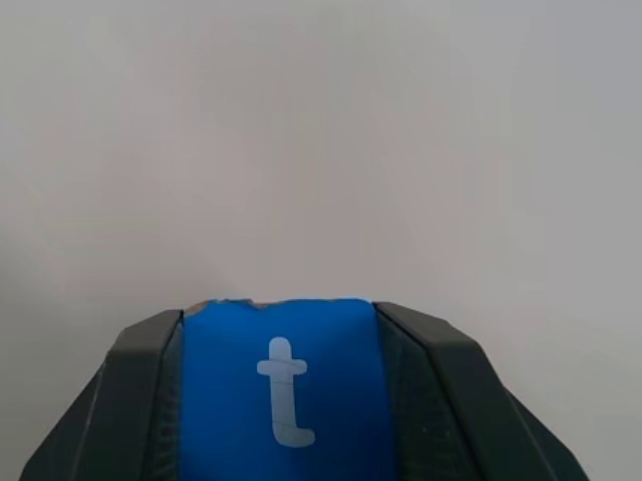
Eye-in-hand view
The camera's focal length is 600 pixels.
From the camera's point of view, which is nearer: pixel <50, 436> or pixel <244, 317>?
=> pixel <50, 436>
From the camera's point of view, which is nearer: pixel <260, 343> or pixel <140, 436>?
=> pixel <140, 436>
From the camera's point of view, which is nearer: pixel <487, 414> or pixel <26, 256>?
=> pixel <487, 414>
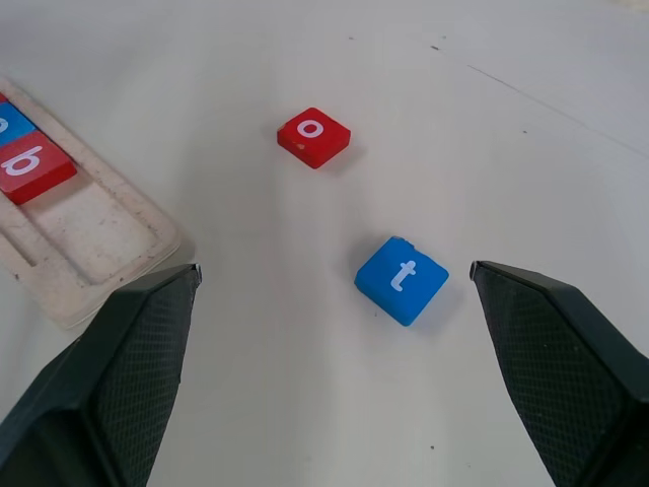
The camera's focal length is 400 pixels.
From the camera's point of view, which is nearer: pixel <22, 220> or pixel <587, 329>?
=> pixel <587, 329>
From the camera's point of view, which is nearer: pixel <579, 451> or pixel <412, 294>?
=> pixel <579, 451>
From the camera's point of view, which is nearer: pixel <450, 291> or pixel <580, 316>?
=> pixel <580, 316>
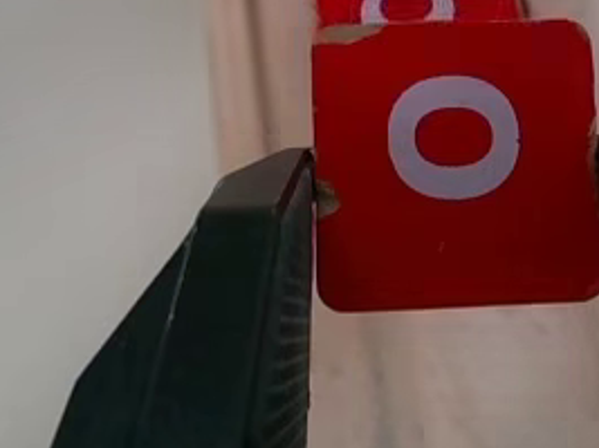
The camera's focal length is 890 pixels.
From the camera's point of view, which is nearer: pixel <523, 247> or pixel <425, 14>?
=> pixel <523, 247>
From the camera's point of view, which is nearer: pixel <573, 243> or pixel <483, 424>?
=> pixel <573, 243>
